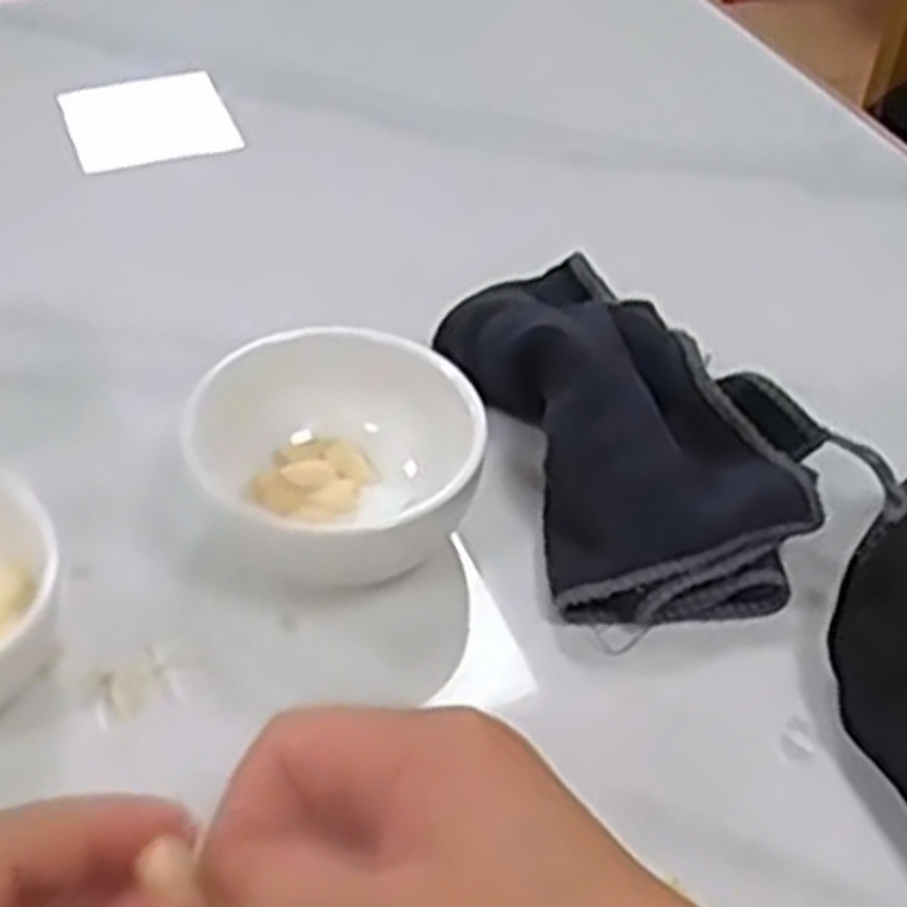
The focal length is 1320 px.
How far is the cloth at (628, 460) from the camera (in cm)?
46.3
